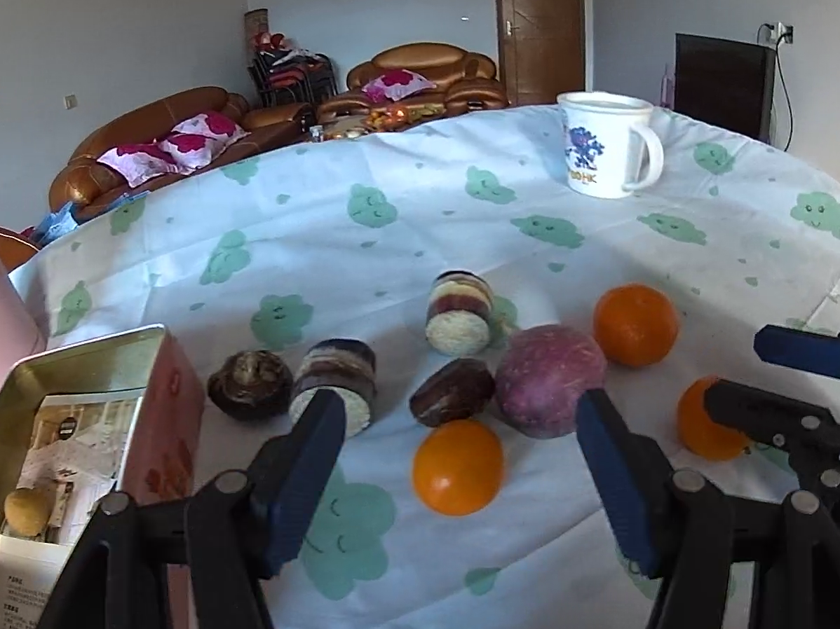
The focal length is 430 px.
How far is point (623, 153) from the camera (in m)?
0.376
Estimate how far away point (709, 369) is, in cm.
20.7
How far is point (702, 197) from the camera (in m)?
0.391
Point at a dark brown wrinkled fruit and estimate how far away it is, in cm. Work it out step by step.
Position in the image: (461, 387)
Endpoints: (412, 413), (491, 374)
Apparent size = sqrt((491 - 412)^2 + (413 - 374)^2) = 88 px
Real size: about 3.8 cm
Distance from the camera = focal length * real size / apparent size = 430 * 3.8 / 88 = 18.6 cm
